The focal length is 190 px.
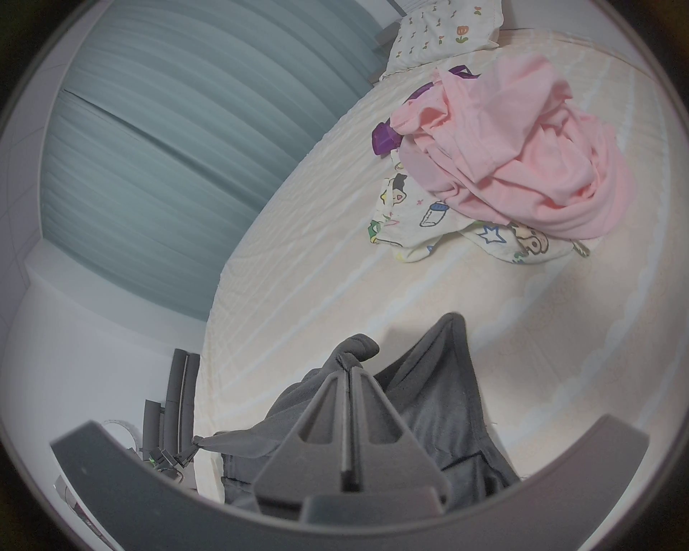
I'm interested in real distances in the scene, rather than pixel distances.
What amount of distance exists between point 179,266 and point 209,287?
39.9 centimetres

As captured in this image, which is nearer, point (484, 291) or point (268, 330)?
point (484, 291)

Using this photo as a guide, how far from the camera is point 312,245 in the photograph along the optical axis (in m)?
0.38

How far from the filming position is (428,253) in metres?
0.18

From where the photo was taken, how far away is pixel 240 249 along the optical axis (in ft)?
3.47

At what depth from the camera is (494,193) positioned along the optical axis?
0.11 m

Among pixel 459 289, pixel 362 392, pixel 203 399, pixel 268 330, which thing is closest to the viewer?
pixel 362 392

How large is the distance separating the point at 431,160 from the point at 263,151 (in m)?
1.35

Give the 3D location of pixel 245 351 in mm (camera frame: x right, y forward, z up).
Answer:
(-244, 414, -187)

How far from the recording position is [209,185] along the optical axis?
1.11 meters

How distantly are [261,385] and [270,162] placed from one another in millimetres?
1364

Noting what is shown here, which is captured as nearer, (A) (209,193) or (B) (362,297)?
(B) (362,297)

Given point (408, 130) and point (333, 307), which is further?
point (333, 307)

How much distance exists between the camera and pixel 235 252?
117.5 centimetres

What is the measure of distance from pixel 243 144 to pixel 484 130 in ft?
4.71

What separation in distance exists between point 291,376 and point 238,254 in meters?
1.00

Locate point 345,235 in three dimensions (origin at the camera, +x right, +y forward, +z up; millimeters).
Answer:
(1, 314, 69)

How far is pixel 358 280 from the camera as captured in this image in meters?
0.25

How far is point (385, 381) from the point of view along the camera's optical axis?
0.15 metres

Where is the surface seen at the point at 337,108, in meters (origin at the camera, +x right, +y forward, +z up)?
(-0.046, 1.011, 1.138)

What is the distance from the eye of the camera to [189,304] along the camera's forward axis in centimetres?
181.0

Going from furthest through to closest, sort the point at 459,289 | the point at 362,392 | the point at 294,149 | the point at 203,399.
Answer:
the point at 294,149, the point at 203,399, the point at 459,289, the point at 362,392

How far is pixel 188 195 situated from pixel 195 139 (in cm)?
43.2
